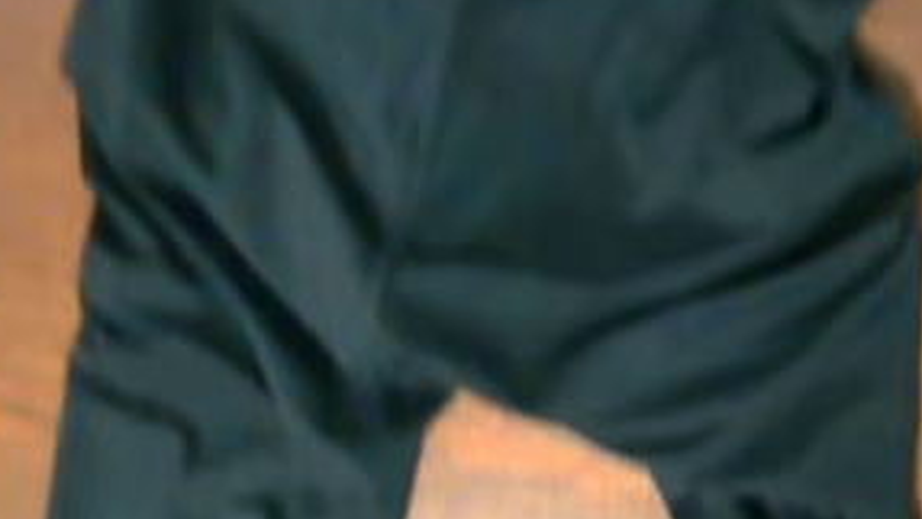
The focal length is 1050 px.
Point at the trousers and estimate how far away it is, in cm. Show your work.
Pixel: (507, 146)
Edges: (66, 398), (917, 420)
Apparent size = √((917 - 66)² + (420 - 398)²) = 851 px
Real size ≈ 37.2 cm
Depth = focal length · real size / apparent size = 1050 · 37.2 / 851 = 45.9 cm
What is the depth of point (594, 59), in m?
0.43
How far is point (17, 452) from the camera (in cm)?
47.8
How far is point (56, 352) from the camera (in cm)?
47.6
